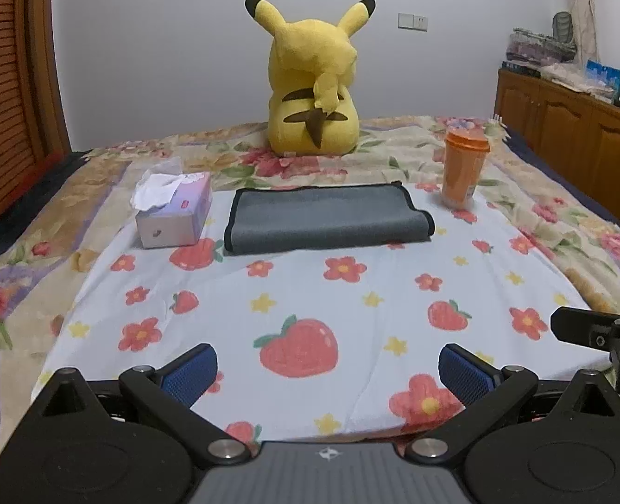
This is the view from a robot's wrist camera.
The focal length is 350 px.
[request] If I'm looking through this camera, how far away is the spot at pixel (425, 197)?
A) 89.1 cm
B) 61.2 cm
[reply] B) 61.2 cm
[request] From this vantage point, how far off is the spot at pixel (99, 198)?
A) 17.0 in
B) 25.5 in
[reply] B) 25.5 in
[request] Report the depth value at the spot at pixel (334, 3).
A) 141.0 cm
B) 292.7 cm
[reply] A) 141.0 cm
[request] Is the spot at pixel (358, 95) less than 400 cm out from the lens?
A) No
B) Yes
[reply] B) Yes
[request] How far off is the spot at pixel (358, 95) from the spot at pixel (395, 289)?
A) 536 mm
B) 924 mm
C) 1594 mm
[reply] C) 1594 mm
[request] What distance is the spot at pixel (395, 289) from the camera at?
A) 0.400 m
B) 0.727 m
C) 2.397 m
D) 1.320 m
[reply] A) 0.400 m
